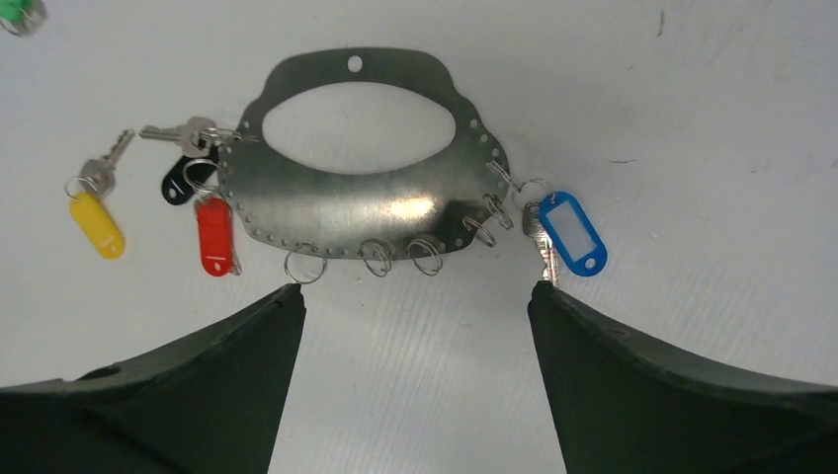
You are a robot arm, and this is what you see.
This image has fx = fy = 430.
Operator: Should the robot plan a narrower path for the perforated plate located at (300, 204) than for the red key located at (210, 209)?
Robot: no
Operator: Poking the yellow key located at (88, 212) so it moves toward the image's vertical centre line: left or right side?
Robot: left
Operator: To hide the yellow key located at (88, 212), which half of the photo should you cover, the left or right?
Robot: left
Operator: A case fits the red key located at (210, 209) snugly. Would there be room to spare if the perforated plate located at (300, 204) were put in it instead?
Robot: no
